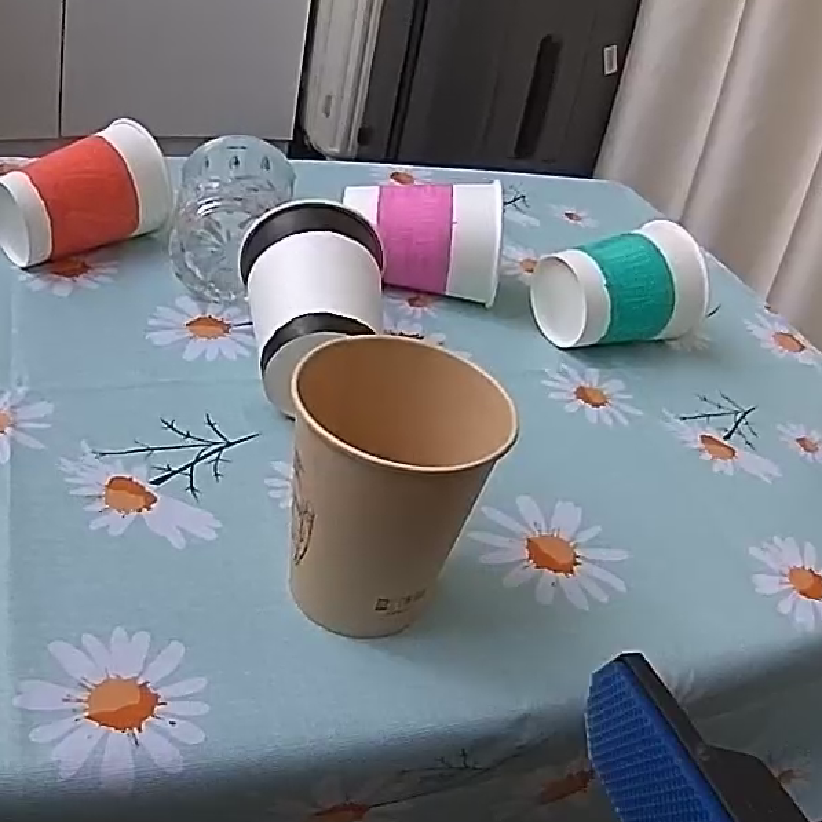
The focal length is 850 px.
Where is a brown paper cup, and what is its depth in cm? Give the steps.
Position in the image: (406, 428)
Edge pixels: (400, 628), (406, 337)
Apparent size = sqrt((406 - 400)**2 + (628 - 337)**2) = 291 px
Physical size ~ 9.9 cm
Distance from the camera = focal length * physical size / apparent size = 850 * 9.9 / 291 = 28.9 cm
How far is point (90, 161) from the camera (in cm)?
45.4
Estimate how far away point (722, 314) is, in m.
0.547
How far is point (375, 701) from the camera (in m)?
0.271
